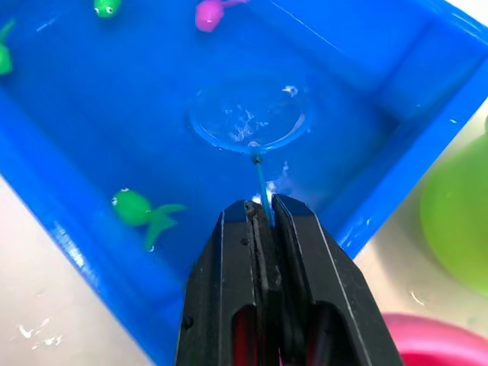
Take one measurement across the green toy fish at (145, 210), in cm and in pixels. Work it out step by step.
Real size ≈ 3.3 cm
Edges: (122, 189), (166, 229)
Apparent size = √((166 - 122)² + (229 - 189)²) = 59 px
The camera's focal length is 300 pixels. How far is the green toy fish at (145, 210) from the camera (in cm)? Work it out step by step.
Depth = focal length · real size / apparent size = 300 · 3.3 / 59 = 16.8 cm
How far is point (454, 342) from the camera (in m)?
0.105
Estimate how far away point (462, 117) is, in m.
0.134
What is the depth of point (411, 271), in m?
0.176
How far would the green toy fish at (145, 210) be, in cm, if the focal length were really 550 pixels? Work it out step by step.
Depth = focal length · real size / apparent size = 550 · 3.3 / 59 = 30.8 cm
